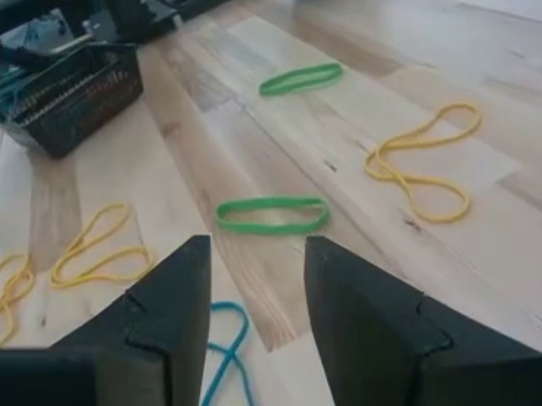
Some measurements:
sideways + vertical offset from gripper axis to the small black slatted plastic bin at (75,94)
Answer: left: 15.0 cm; down: 4.0 cm
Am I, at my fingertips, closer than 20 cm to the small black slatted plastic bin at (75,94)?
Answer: no
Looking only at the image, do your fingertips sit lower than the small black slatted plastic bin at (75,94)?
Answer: yes
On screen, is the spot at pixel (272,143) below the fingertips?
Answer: no
